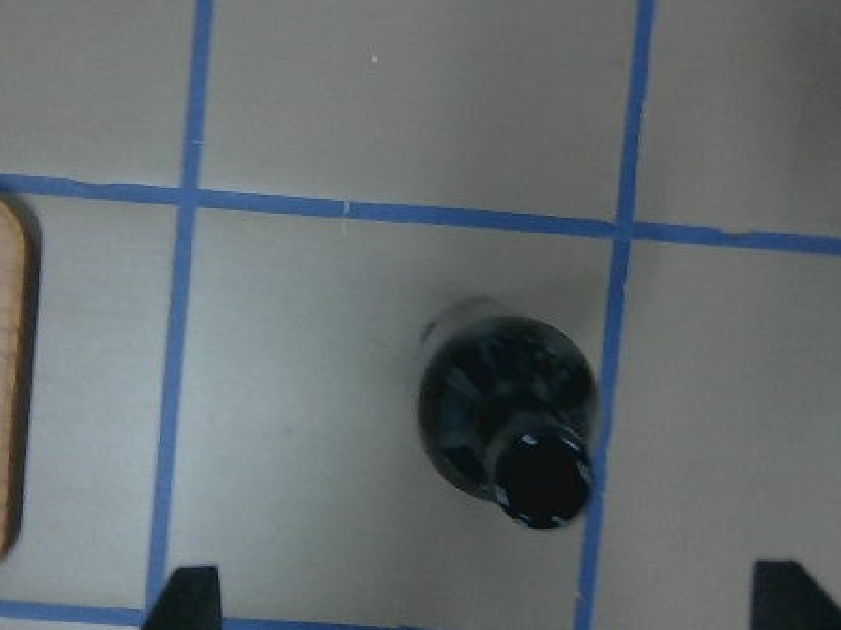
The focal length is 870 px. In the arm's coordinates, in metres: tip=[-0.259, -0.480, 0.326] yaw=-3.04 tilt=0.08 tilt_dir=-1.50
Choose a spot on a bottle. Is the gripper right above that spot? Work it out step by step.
Bottle: at (509, 400)
Spot straight below the gripper: (446, 418)
Offset right in the picture ≈ 0.022 m
Offset up in the picture ≈ 0.010 m
Picture right, in the arm's axes = (cos(yaw), sin(yaw)) = (cos(-3.04), sin(-3.04)) = (-0.995, -0.101)
Picture up, in the arm's axes = (-sin(yaw), cos(yaw)) = (0.101, -0.995)
Move = offset right · picture right + offset up · picture up = 0.022 · (-0.995, -0.101) + 0.010 · (0.101, -0.995) = (-0.021, -0.012) m
Goal = tip + move = (-0.259, -0.480) + (-0.021, -0.012) = (-0.280, -0.492) m
Length of the move = √((-0.021)² + (-0.012)²) = 0.024 m
Lined up (within 0.02 m)? 0.024 ≥ 0.02, so no
